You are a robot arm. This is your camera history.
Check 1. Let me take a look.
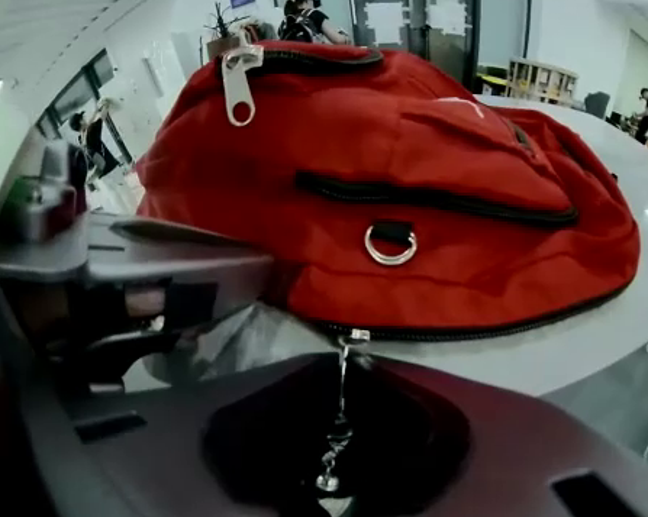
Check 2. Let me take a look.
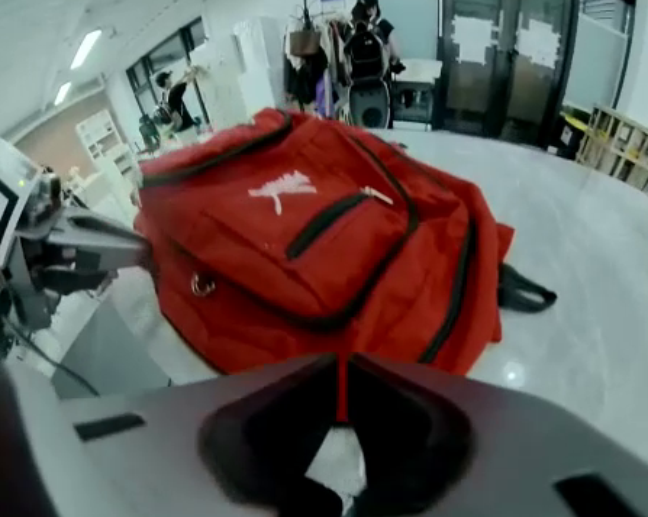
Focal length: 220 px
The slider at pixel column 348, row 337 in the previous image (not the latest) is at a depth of 122 mm.
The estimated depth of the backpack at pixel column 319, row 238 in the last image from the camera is 185 mm.
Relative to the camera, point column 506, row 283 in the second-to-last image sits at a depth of 103 mm.
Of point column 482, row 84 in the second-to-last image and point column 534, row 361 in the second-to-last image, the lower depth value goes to point column 534, row 361 in the second-to-last image.
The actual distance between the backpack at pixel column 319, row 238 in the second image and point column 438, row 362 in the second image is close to 137 mm.
